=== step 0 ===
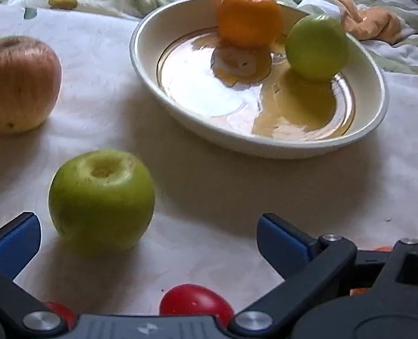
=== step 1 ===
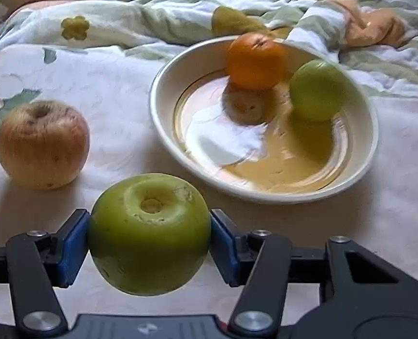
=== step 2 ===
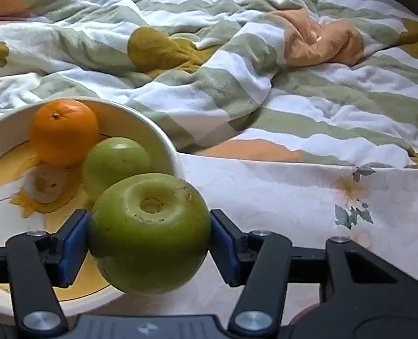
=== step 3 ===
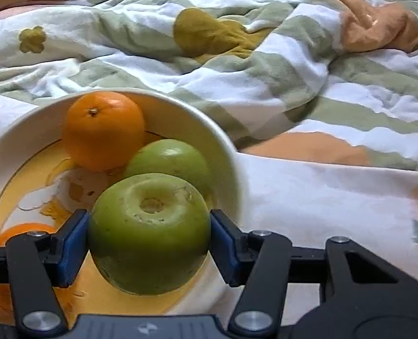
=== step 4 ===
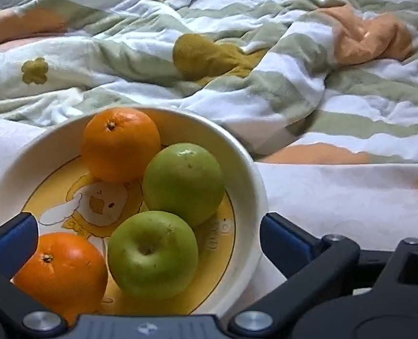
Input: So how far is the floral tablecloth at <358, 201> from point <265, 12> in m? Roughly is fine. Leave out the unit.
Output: 0.66
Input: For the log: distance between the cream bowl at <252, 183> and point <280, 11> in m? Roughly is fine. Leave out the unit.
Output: 0.69
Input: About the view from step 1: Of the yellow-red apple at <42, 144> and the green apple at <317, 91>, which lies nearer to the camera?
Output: yellow-red apple
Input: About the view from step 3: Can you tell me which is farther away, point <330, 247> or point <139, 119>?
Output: point <139, 119>
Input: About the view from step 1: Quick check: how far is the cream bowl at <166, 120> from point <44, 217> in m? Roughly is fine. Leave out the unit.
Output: 0.12
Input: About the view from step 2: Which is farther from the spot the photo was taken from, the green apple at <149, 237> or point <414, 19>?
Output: point <414, 19>
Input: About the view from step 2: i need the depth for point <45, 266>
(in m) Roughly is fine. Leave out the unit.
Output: 0.09
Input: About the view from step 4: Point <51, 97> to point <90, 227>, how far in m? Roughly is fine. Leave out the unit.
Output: 0.49
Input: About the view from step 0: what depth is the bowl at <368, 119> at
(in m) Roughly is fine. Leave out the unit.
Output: 0.23
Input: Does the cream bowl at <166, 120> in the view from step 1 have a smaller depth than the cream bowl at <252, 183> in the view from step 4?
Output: no
